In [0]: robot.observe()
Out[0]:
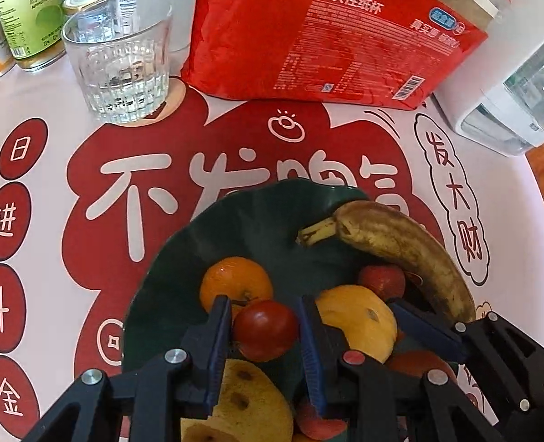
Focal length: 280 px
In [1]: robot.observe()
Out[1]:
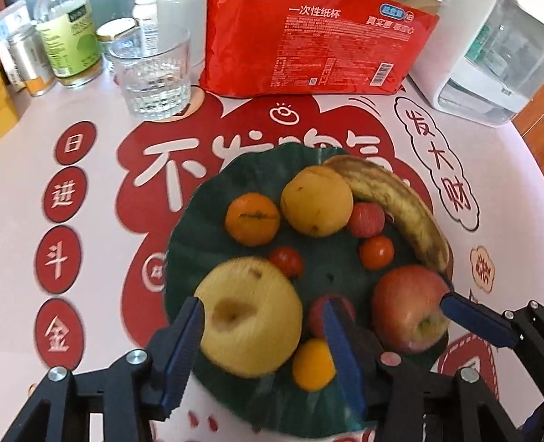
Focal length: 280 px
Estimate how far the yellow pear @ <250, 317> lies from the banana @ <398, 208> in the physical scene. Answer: 15.4 cm
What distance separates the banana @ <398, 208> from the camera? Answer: 22.0 cm
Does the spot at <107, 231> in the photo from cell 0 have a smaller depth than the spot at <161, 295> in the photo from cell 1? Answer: Yep
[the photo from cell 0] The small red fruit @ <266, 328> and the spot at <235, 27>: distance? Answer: 18.3 cm
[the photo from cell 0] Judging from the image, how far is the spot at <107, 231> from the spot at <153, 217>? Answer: 3.4 cm
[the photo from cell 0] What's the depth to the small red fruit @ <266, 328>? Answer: 10.6 cm
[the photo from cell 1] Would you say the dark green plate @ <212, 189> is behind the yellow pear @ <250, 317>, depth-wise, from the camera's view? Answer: Yep
